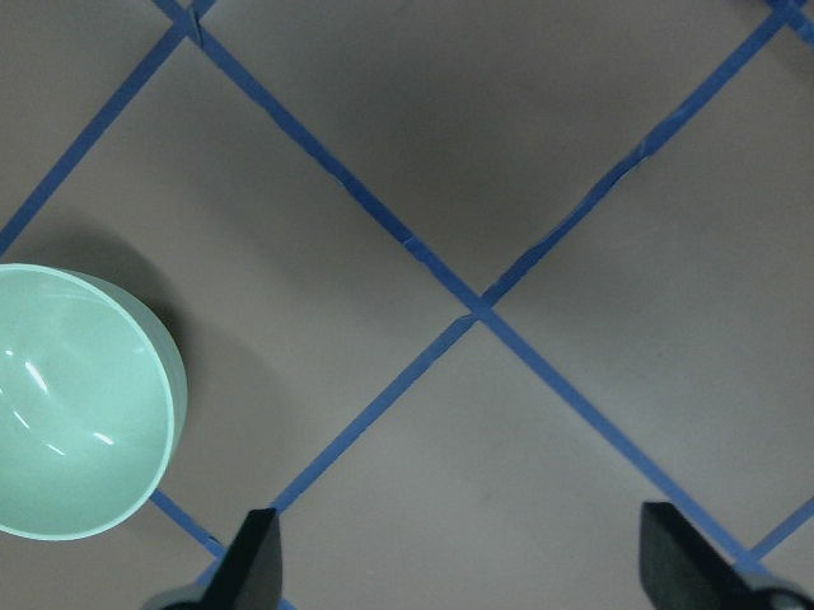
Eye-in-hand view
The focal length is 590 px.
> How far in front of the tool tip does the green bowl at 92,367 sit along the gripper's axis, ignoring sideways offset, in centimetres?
19.7
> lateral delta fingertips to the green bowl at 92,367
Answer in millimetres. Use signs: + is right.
-207
